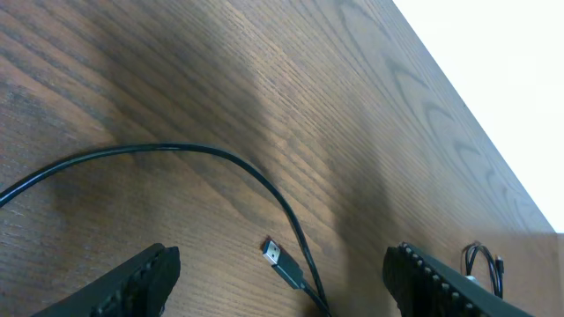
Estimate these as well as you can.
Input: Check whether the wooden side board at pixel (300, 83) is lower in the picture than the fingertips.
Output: no
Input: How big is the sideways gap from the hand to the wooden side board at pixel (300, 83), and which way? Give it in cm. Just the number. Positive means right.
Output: +1.5
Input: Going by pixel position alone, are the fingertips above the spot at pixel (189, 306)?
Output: yes
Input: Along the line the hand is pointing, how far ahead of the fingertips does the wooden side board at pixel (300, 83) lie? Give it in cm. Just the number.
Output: 18.7
